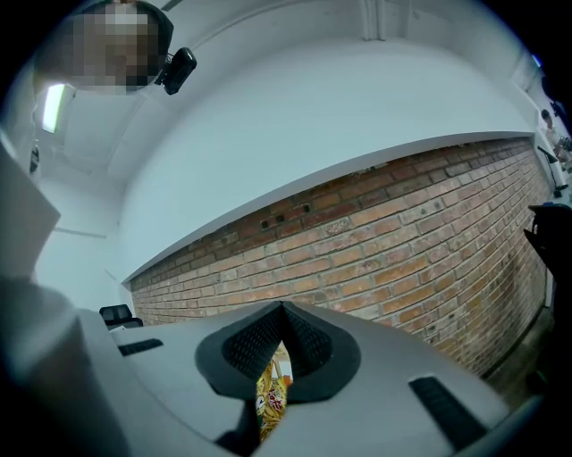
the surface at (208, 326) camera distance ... 0.06 m.
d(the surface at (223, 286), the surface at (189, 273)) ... 0.31 m.
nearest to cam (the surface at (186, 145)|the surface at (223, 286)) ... The surface at (223, 286).
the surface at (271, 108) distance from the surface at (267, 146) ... 0.27 m.
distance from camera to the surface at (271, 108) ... 0.52 m.
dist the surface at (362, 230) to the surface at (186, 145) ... 1.19 m.
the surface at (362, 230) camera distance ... 0.46 m.
